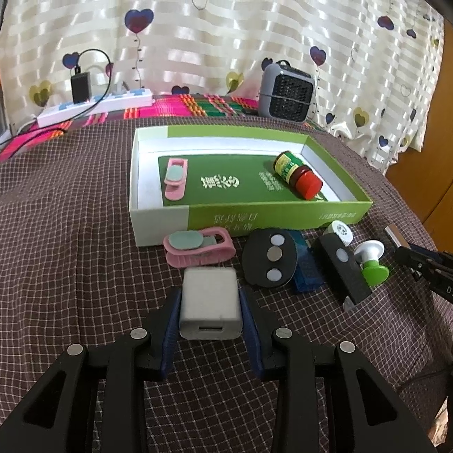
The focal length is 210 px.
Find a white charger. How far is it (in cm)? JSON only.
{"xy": [209, 308], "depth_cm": 10.6}
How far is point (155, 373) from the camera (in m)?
0.063
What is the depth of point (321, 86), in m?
0.463
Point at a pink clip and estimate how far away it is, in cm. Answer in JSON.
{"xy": [219, 252], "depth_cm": 14.5}
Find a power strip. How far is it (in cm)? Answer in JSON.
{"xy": [134, 98], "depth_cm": 34.5}
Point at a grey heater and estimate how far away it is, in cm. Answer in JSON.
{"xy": [287, 89], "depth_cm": 32.4}
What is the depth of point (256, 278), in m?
0.143
